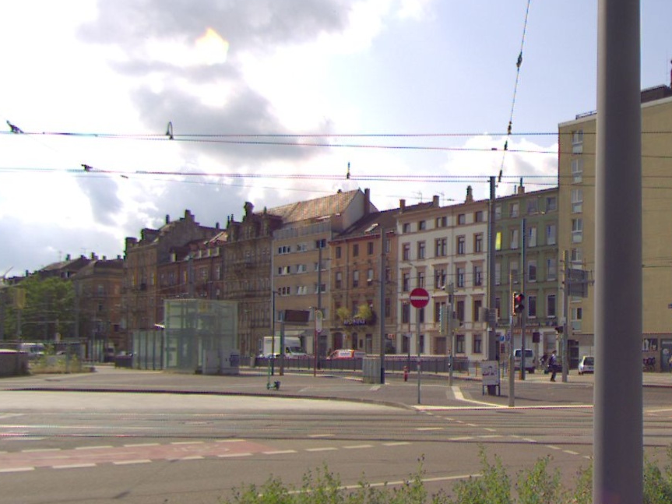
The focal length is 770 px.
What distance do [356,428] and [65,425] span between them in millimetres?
5538

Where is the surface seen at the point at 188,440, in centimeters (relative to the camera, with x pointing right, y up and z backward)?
(-225, -284, -1235)

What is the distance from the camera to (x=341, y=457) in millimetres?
10359

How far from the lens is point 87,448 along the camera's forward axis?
38.0 ft

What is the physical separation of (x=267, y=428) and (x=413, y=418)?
3.33 m

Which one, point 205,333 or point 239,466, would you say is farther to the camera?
point 205,333

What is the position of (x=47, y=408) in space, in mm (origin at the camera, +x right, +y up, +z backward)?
(-6577, -3547, -19035)

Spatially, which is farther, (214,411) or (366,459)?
(214,411)

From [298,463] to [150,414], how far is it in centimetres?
798

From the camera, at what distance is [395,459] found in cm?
1017

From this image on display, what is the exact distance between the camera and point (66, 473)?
371 inches

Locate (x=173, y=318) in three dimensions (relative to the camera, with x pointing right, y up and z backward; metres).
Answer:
(-9.48, -3.95, -48.30)

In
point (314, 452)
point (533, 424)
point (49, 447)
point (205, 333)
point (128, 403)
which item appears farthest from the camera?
point (205, 333)

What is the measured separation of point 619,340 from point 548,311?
8.53 meters

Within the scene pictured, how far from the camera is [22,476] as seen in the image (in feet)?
30.4

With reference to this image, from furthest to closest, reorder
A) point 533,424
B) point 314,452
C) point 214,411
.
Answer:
point 214,411, point 533,424, point 314,452

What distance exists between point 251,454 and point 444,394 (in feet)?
42.6

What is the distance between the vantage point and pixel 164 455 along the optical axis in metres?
10.9

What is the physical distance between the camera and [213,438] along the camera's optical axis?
12708 millimetres

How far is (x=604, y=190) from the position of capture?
224ft

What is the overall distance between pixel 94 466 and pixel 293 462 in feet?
7.81

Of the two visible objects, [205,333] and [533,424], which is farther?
[205,333]

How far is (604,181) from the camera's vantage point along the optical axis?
68.7 metres
